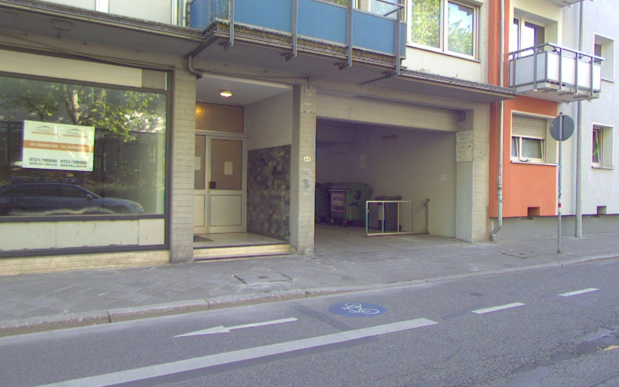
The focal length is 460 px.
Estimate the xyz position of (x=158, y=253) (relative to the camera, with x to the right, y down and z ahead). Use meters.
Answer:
(-2.66, 1.01, 8.09)

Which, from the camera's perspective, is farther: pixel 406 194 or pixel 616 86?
pixel 616 86

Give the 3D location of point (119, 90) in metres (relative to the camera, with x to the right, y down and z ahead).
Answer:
(-3.43, -1.77, 8.19)

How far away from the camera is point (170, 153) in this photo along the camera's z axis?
802cm

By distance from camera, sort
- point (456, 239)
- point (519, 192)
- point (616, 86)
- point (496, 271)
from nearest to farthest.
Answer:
point (496, 271), point (456, 239), point (519, 192), point (616, 86)

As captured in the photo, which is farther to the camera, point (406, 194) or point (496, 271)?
point (406, 194)

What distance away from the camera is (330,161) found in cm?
1792

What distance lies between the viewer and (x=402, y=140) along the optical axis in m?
14.6

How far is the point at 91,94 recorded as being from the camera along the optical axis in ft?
27.6

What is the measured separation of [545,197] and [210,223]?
31.7 feet

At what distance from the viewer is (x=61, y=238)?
23.9 ft

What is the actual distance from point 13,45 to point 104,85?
136 cm

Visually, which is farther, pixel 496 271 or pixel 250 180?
pixel 250 180

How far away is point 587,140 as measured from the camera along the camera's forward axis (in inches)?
583

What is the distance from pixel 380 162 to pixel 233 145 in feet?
19.3

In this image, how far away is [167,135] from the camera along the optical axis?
26.5 feet

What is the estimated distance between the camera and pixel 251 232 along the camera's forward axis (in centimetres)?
1123

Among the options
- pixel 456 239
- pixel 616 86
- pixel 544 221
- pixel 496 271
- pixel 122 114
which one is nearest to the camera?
pixel 496 271

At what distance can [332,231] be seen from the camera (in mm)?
12836

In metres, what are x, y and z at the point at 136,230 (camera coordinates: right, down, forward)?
(-2.98, 0.61, 7.88)

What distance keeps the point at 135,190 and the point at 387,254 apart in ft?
18.7

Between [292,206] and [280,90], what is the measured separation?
2.43 meters

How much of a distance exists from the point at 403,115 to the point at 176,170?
19.9ft
